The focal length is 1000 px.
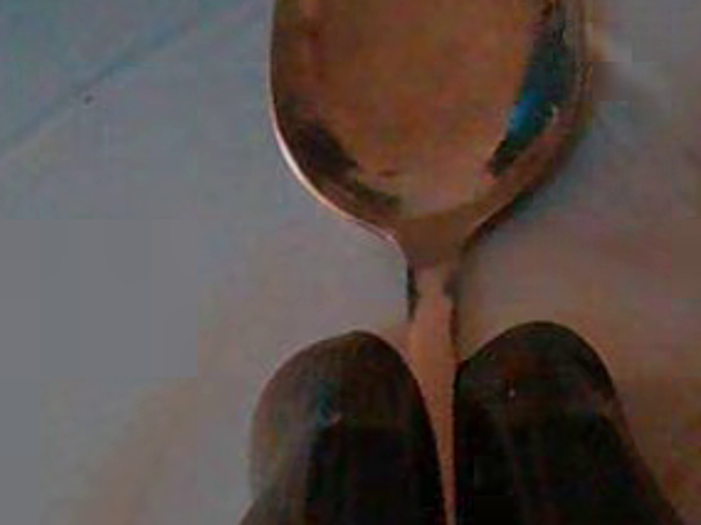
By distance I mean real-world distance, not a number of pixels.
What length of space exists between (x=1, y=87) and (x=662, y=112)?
0.10 meters

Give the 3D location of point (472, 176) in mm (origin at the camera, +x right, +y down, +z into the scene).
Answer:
(15, -10, 121)

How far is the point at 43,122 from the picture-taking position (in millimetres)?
152

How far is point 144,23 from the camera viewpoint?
0.16 meters

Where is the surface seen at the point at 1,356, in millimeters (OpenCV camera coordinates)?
(-45, 12, 127)

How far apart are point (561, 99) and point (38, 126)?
7.8cm

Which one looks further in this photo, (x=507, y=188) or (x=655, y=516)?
(x=507, y=188)

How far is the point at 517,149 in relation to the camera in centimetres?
12.2

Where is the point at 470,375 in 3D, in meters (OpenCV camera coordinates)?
(0.011, 0.010, 0.090)

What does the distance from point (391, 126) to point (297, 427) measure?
53 mm

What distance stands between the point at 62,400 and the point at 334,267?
0.04m

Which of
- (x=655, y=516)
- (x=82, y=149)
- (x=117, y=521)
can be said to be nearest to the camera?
(x=655, y=516)

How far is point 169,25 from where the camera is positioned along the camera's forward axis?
6.12 inches

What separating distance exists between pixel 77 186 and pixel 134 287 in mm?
23

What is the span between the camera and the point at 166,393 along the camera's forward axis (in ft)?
0.38

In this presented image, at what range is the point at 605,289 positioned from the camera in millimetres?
112

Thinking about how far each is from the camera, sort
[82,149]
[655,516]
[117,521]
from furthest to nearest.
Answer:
[82,149] → [117,521] → [655,516]

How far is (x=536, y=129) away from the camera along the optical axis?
0.12 metres

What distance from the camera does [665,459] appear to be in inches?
3.97

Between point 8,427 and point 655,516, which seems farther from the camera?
point 8,427

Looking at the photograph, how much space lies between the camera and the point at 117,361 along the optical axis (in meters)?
0.12

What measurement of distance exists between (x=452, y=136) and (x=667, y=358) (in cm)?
3.7
